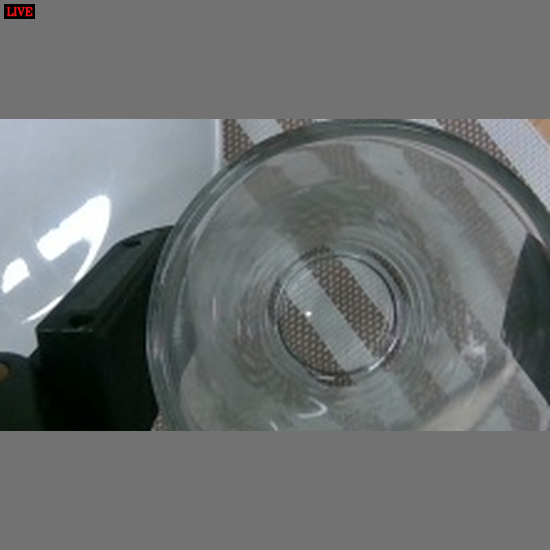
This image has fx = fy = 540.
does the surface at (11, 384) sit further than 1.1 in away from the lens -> Yes.
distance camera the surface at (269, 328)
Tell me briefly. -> Roughly 6.9 in from the viewpoint.
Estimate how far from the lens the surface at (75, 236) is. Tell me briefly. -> 7.6 in, roughly.
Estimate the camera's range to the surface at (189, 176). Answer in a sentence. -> It's roughly 7.0 in from the lens.
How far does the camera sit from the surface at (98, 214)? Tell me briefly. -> Around 7.5 in.
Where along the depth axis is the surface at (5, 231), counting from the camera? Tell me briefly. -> About 7.7 in from the camera.
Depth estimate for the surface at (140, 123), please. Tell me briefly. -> Maybe 7.4 in.
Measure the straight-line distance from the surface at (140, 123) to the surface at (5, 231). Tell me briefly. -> Best guess: 2.4 in.
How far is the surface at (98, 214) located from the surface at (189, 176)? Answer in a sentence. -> I'd say 1.5 in.
